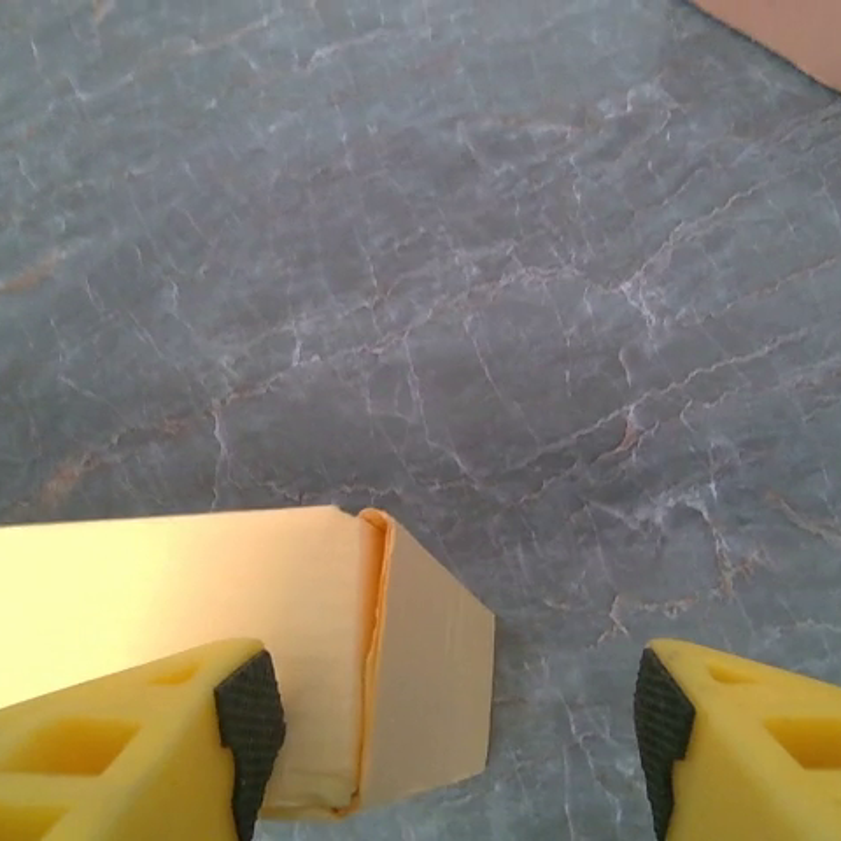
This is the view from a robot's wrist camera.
**gripper to the box at pixel [109, 614]: go left or go right?
1: right
2: left**
2

**What is the remaining forward travel for the fingers to reach the box at pixel [109, 614]?**
0.7 inches

